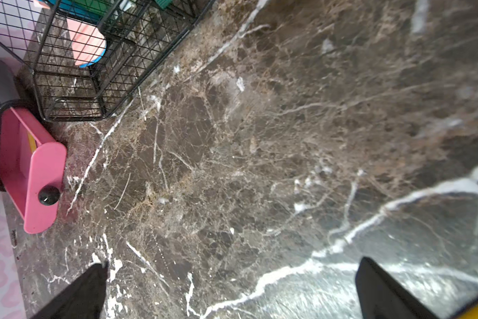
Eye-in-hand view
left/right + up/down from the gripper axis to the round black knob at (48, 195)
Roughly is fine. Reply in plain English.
To center the round black knob at (48, 195) on the tool axis, the gripper moves 29 centimetres left and 16 centimetres down.
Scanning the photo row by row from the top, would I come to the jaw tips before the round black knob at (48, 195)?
No.
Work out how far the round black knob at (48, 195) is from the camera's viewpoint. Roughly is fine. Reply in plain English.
The camera is 39 centimetres from the round black knob at (48, 195).
